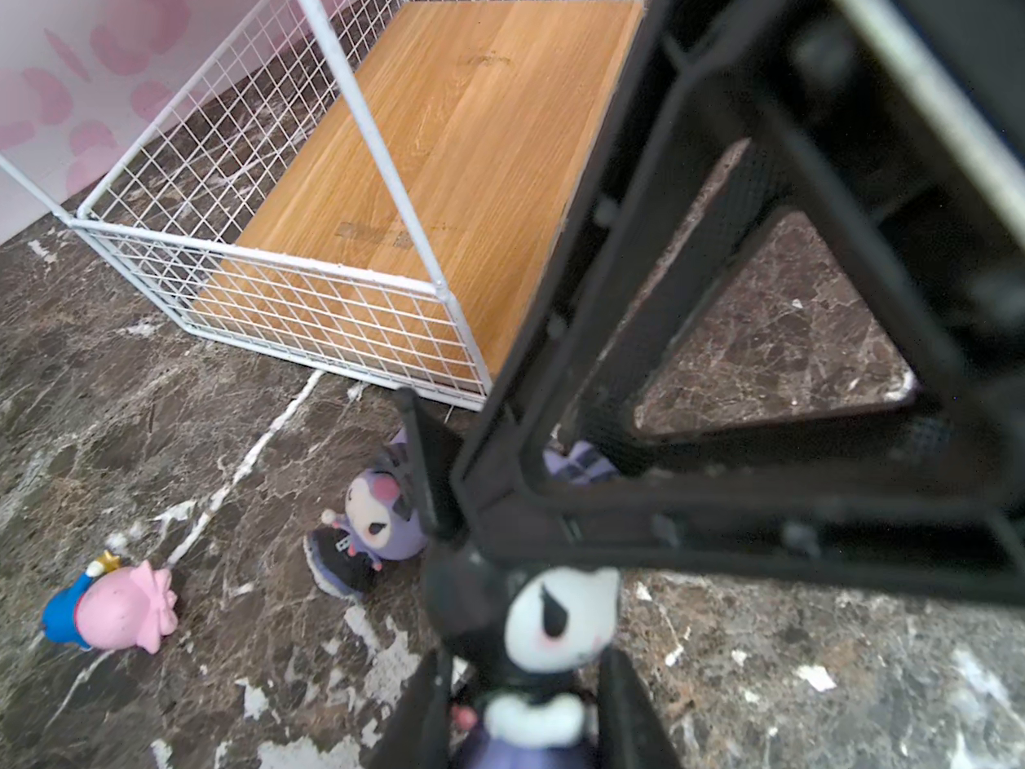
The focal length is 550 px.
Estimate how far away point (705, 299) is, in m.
0.100
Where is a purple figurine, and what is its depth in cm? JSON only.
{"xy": [373, 526], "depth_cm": 20.3}
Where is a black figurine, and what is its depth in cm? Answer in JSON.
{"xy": [554, 618], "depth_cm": 7.4}
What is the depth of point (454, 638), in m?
0.077
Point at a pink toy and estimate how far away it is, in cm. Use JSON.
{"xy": [117, 609], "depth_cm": 21.5}
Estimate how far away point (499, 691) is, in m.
0.077
